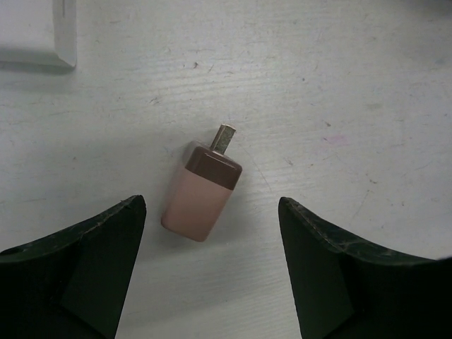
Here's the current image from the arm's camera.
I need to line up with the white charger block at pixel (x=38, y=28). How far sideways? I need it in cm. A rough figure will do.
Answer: 7 cm left, more or less.
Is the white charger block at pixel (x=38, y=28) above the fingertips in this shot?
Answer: Yes.
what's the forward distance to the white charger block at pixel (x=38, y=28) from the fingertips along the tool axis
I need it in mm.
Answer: 40 mm more.
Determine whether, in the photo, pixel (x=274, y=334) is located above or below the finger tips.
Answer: In the photo, pixel (x=274, y=334) is below the finger tips.
